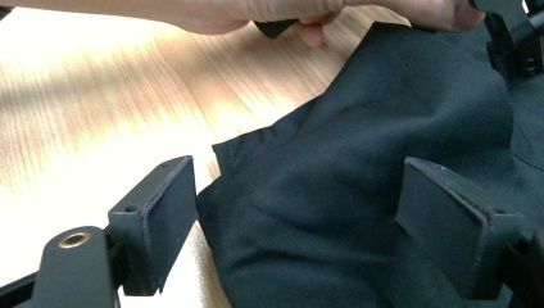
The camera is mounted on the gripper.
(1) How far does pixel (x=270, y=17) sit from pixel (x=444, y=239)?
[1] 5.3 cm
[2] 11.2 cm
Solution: 2
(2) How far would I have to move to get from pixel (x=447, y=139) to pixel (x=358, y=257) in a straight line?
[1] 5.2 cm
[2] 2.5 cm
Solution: 1
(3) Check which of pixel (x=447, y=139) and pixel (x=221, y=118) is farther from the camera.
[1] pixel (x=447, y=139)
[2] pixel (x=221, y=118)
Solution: 2
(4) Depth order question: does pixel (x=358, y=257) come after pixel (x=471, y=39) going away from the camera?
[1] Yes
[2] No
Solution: 2
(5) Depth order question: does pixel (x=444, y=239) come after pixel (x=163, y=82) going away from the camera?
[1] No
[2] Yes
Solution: 1
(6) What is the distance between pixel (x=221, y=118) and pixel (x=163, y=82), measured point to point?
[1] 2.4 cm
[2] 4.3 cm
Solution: 2
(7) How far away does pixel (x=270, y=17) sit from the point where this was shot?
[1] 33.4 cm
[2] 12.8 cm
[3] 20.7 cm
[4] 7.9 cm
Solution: 2
